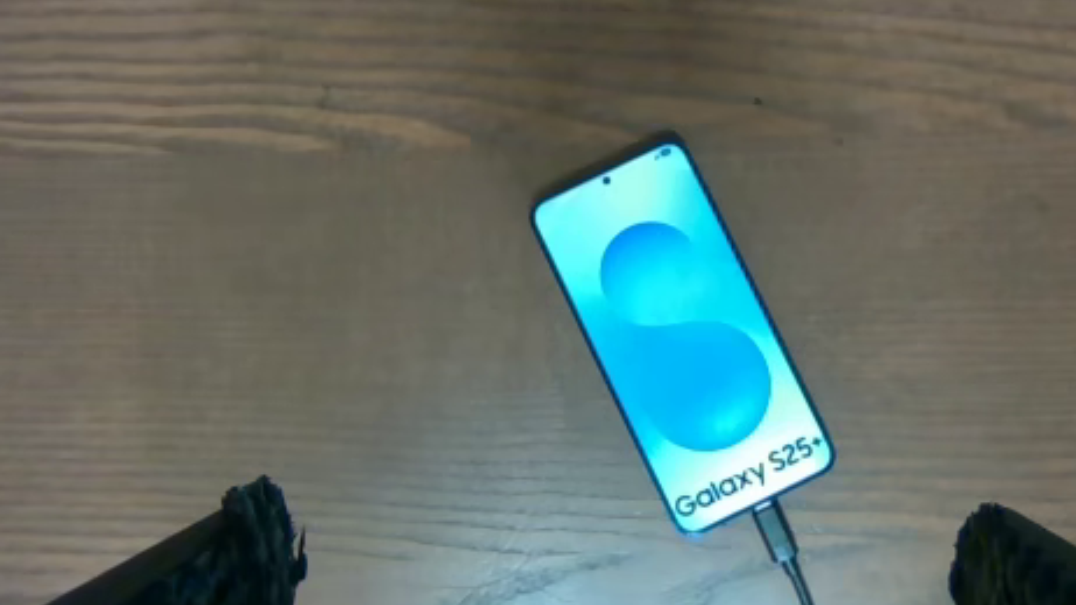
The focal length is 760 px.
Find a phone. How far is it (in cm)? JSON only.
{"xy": [720, 413], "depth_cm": 32.1}
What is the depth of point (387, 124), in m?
0.338
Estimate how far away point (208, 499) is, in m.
0.324
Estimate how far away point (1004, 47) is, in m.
0.345
